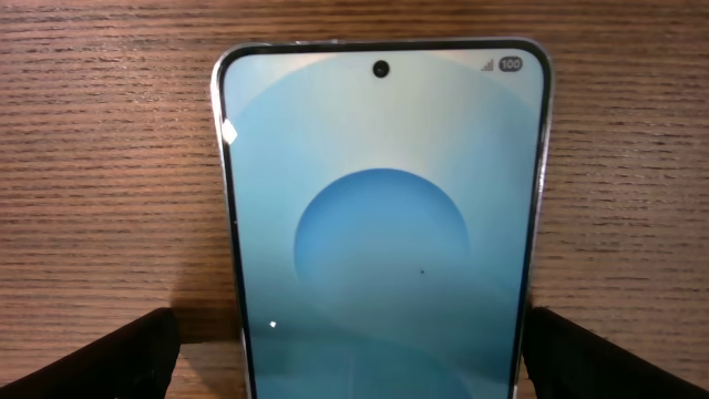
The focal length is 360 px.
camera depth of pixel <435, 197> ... 3.2 inches
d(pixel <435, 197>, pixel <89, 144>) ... 3.3 inches
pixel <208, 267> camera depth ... 3.7 inches
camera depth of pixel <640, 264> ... 3.7 inches
